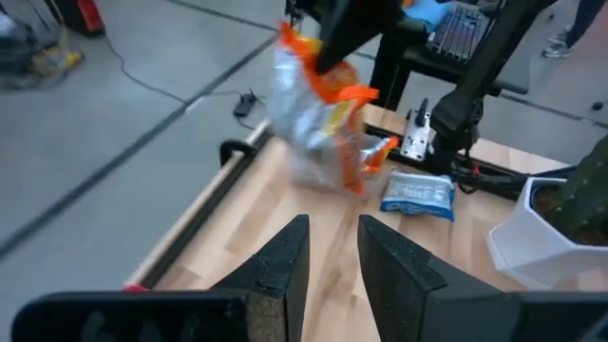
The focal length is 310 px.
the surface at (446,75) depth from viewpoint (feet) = 2.9
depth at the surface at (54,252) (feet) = 4.5
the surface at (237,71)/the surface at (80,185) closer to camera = surface at (80,185)
